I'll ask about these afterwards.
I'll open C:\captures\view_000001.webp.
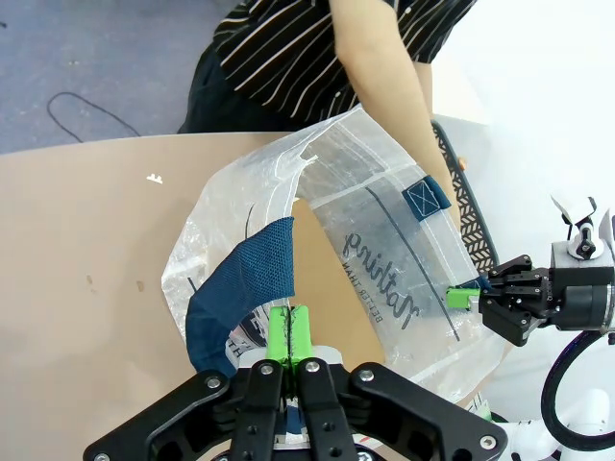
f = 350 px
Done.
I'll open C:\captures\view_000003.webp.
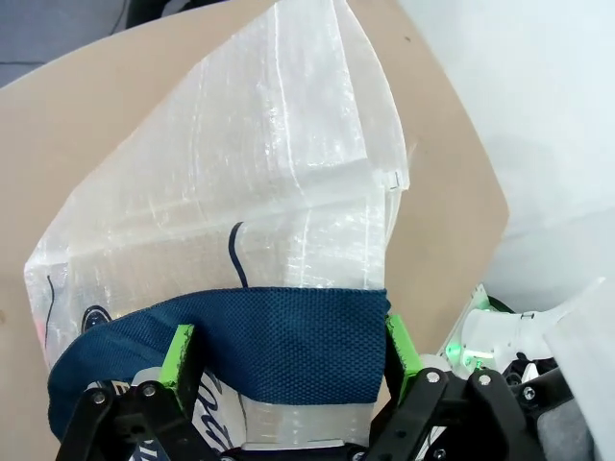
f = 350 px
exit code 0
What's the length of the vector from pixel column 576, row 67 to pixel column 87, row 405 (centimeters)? It's about 124.2 cm.
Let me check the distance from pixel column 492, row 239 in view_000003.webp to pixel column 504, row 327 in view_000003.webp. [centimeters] Looks like 19.3 cm.
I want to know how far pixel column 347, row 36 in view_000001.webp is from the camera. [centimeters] 38.1 cm or so.
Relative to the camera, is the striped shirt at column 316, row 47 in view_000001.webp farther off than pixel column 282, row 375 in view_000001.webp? Yes
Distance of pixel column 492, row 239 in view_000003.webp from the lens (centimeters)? Around 65.5 cm.
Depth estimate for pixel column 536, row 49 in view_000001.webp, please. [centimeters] 101.7 cm.
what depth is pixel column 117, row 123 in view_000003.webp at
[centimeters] 29.0 cm or so.
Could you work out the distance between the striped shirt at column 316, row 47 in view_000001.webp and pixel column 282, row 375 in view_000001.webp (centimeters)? Straight line: 50.2 cm.
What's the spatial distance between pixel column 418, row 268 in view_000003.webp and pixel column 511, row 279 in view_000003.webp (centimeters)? It's about 110.4 cm.
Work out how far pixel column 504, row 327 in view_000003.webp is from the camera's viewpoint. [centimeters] Depth: 66.2 cm.
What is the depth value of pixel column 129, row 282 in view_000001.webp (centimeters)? It's about 35.1 cm away.
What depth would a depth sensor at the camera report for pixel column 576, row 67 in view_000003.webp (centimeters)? Maybe 74.0 cm.
